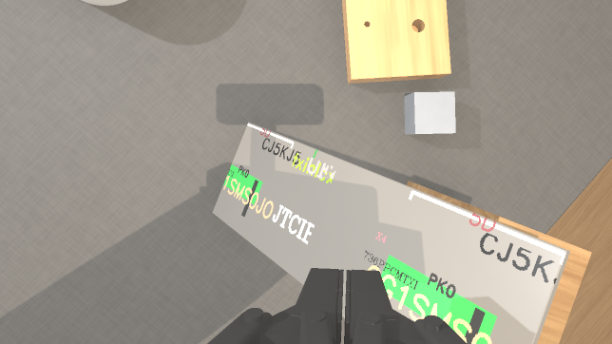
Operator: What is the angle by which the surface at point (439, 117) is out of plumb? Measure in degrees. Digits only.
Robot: 90
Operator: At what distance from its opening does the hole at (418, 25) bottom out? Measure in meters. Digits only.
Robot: 0.019
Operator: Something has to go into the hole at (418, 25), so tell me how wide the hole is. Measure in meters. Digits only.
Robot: 0.011
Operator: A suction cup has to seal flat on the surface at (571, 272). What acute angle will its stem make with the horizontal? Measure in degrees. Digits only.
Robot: 90
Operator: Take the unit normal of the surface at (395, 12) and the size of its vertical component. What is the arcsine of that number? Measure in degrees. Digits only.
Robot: 90
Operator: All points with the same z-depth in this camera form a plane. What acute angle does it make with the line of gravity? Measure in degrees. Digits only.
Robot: 85
